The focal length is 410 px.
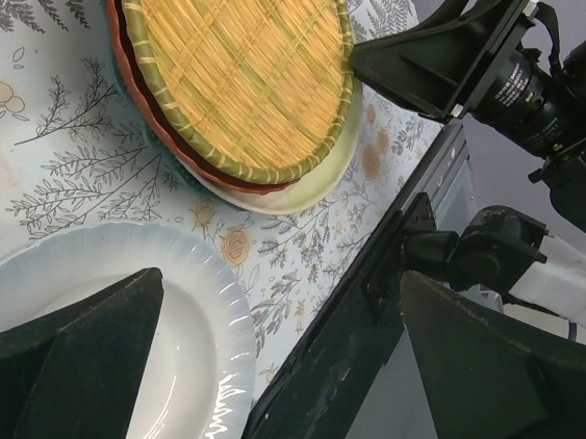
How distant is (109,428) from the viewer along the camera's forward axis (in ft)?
0.346

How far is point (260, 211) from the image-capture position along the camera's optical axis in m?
0.269

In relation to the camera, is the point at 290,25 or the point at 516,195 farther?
the point at 516,195

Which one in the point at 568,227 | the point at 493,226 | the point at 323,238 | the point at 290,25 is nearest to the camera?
the point at 290,25

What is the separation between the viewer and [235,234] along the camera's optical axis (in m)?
0.308

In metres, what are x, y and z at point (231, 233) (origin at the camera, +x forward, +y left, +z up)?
(0.305, 0.046, -0.011)

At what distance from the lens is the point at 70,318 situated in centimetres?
9.3

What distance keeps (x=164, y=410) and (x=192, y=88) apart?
19.1 cm

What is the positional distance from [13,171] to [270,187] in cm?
13.8

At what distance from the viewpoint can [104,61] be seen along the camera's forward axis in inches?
9.19

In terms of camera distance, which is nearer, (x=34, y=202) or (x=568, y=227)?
(x=34, y=202)

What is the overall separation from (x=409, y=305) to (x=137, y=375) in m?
0.093

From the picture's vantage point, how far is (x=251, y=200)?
0.873ft

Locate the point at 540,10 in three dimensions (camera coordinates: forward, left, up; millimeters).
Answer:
(296, -177, 149)

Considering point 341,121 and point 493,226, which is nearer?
point 341,121

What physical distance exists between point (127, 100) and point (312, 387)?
0.291 metres

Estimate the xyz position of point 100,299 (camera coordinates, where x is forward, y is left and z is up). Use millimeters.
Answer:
(109, 52, -22)

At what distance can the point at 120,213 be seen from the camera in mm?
239

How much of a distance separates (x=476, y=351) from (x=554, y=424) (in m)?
0.027

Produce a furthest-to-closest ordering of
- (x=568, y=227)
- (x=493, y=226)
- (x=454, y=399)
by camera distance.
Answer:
(x=568, y=227) > (x=493, y=226) > (x=454, y=399)

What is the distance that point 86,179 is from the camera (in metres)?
0.224

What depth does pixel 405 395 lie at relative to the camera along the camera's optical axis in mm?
524

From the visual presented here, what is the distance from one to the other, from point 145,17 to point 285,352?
0.271 metres
